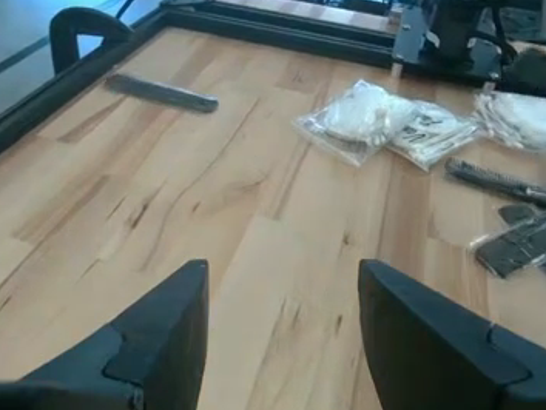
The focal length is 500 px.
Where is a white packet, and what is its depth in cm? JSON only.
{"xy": [353, 125], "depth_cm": 46.9}
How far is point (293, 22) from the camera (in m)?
0.679
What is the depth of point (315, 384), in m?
0.284
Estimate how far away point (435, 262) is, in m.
0.364
